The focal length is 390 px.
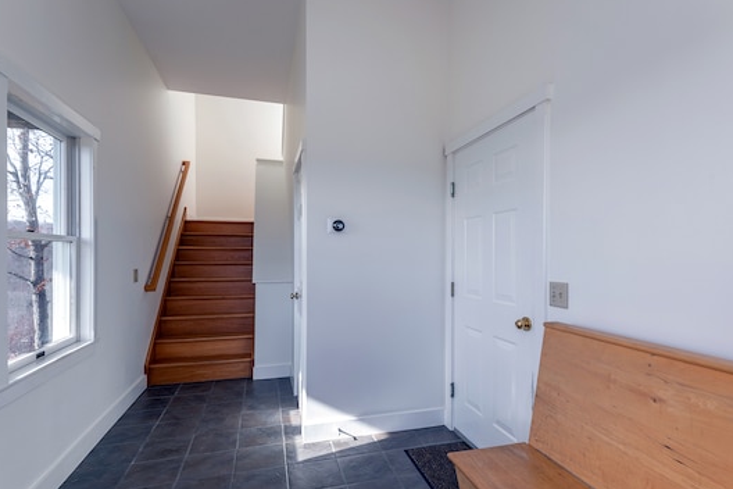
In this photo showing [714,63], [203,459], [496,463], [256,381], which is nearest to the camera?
[714,63]

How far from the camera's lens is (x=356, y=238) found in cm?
262

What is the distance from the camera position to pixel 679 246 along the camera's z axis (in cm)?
121

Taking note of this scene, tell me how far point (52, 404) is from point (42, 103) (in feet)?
5.10

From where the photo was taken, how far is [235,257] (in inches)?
212

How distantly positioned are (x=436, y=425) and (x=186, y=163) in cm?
488

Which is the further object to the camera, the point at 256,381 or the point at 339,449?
the point at 256,381

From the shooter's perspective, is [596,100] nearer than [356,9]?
Yes

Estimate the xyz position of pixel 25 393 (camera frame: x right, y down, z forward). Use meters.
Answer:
(-1.59, 0.70, 1.86)

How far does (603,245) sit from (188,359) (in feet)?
12.8

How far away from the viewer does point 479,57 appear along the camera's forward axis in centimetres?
241

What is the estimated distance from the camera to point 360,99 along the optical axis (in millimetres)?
2660

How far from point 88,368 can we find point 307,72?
2.38 meters

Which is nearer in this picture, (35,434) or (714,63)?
(714,63)

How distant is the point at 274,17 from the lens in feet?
10.4

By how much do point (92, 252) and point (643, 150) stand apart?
3.06 m

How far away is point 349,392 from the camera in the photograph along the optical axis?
8.53ft

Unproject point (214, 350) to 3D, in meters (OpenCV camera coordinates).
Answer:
(-1.58, 1.12, 4.09)

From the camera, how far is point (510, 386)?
206 centimetres

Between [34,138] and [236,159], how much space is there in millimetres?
5076

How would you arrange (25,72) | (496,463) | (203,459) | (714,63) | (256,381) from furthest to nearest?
(256,381) > (203,459) > (25,72) > (496,463) > (714,63)

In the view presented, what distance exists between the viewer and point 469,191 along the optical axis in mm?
2484

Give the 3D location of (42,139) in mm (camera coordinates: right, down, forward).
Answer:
(-1777, -572, 2223)
